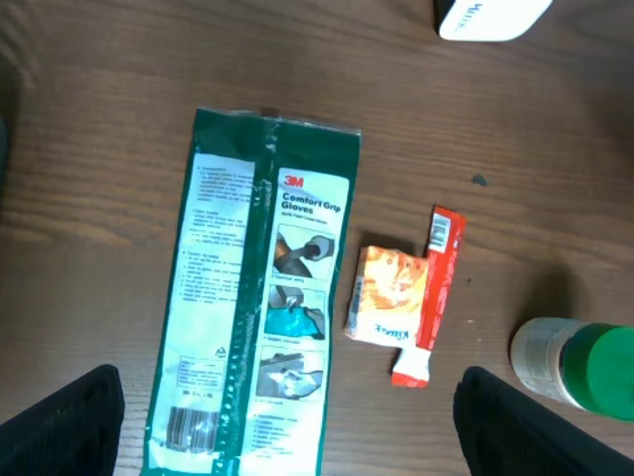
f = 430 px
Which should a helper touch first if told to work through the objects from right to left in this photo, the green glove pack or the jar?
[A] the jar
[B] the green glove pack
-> [A] the jar
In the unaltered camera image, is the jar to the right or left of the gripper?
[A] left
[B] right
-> [B] right
